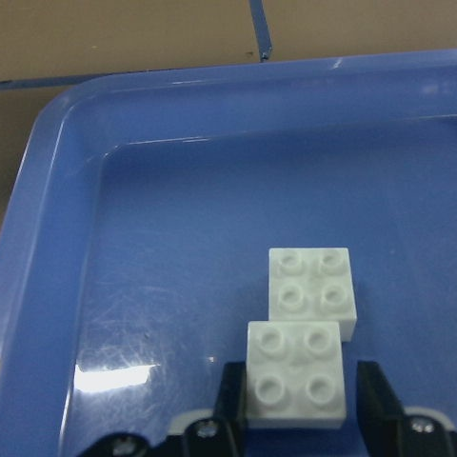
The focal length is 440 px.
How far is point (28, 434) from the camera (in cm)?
14.5
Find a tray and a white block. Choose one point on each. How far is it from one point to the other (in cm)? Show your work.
Tray: at (424, 162), depth ≈ 23.5 cm
White block: at (295, 359), depth ≈ 14.7 cm
Difference in the image plane ≈ 10.7 cm
Depth difference = 23.5 − 14.7 = 8.8 cm
Total distance = √(difference in the image plane² + depth difference²) = √(10.7² + 8.8²) = 13.9 cm
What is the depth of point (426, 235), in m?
0.205
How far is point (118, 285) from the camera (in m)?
0.192
